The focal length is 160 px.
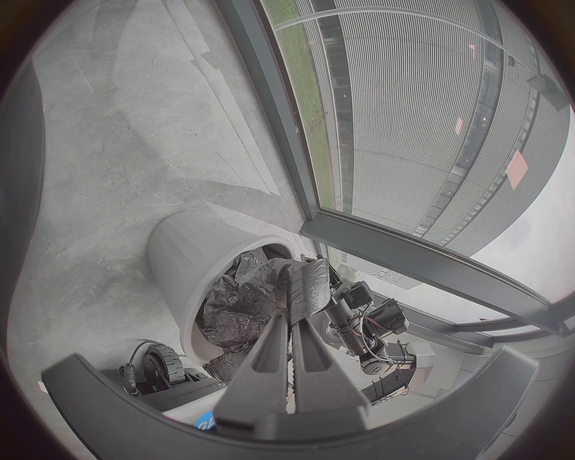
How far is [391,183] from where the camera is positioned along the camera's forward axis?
46.1 cm

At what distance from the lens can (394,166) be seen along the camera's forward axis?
1.322ft

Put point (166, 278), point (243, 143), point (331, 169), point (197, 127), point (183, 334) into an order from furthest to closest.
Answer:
point (331, 169) > point (243, 143) > point (197, 127) > point (166, 278) > point (183, 334)

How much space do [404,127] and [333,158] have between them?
25.5 centimetres

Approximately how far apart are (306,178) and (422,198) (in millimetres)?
433

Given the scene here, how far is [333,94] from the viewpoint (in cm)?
30.4

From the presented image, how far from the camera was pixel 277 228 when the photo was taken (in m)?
0.624

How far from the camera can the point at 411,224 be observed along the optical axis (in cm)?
56.2

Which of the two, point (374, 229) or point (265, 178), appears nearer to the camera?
point (265, 178)

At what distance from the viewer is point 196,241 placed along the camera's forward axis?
182mm

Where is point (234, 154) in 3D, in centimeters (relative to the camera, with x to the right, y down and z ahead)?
(-13.0, -18.6, 34.1)

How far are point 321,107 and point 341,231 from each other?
551 millimetres

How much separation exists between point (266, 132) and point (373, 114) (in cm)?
28.8

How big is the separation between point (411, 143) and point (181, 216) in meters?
0.567

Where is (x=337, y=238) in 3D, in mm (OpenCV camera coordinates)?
(241, 36, 739)

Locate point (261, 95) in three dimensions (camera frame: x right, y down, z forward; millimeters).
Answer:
(-65, -332, 302)

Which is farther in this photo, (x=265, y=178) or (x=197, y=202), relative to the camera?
(x=265, y=178)

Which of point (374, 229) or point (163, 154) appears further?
point (374, 229)

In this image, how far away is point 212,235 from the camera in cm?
18.7

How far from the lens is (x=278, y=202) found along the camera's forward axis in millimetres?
561

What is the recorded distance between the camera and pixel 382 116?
29.5 cm

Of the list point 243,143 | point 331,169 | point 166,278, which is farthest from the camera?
point 331,169

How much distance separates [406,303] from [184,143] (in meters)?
2.027
